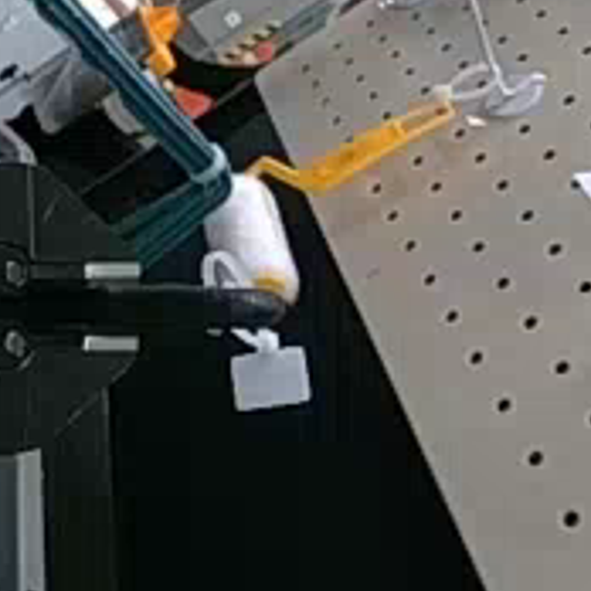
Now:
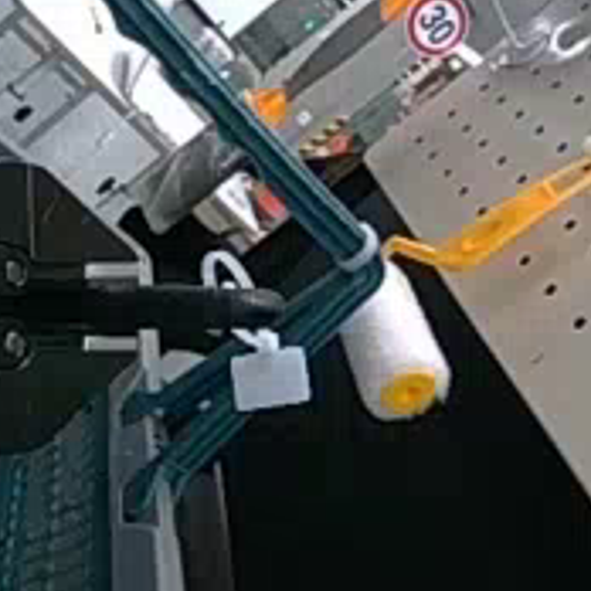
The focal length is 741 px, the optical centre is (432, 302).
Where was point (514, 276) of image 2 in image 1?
[365, 201]
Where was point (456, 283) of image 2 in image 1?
[316, 203]
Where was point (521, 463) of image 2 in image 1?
[369, 366]
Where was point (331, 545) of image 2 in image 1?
[200, 430]
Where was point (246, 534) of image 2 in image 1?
[124, 419]
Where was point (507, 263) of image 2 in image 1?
[361, 189]
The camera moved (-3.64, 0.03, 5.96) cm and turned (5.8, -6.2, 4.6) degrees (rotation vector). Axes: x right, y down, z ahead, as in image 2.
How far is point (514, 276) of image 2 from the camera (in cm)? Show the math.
In image 1: (365, 201)
Lens distortion: small
With the camera's turn undone = (365, 201) rotated by (-5.8, 6.2, -4.6) degrees = (441, 279)
Disparity in x = 441 - 514 = -73 px
Pixels from centre = 441 - 432 = 9 px
Depth = (focal length * move right - pixels from centre * move ahead) / disparity = (741 * (-3.64) - 9 * 5.96) / (-73) = (-2697.24 - 53.64) / (-73) = -2750.88 / (-73) = 37.7 cm
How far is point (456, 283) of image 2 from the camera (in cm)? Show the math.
In image 1: (316, 203)
Lens distortion: small
With the camera's turn undone = (316, 203) rotated by (-5.8, 6.2, -4.6) degrees = (393, 285)
Disparity in x = 393 - 456 = -63 px
Pixels from centre = 393 - 432 = -39 px
Depth = (focal length * move right - pixels from centre * move ahead) / disparity = (741 * (-3.64) - (-39) * 5.96) / (-63) = (-2697.24 - (-232.44)) / (-63) = -2464.8 / (-63) = 39.1 cm
